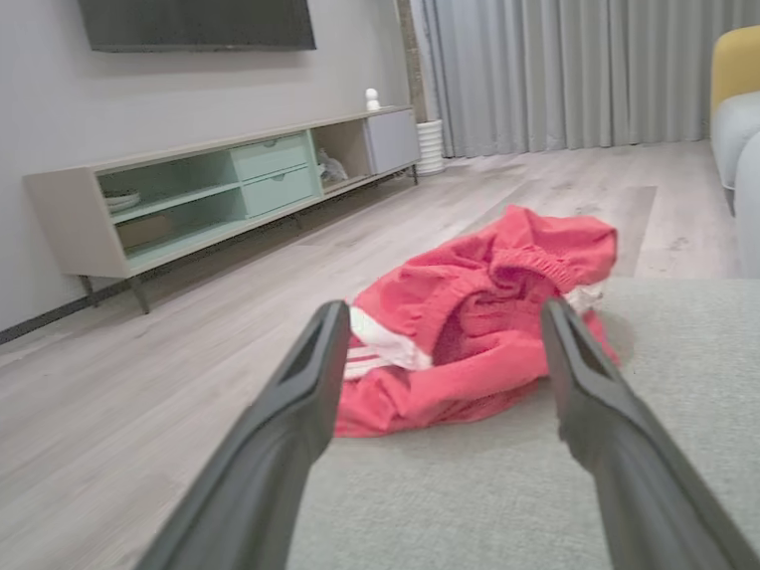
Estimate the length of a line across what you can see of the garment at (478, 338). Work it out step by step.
Real span ≈ 12.2 cm
Endpoints: (432, 251), (513, 404)
Span in the image = √((513 − 432)² + (404 − 251)²) = 173 px
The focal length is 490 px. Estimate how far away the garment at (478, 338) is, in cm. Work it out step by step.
Distance = focal length × real span / span in the image = 490 × 12.2 / 173 = 34.6 cm
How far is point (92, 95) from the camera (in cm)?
172.3
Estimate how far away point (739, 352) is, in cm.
32.4
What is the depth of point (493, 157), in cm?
375.8
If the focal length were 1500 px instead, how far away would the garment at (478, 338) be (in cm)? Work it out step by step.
Distance = focal length × real span / span in the image = 1500 × 12.2 / 173 = 105.8 cm
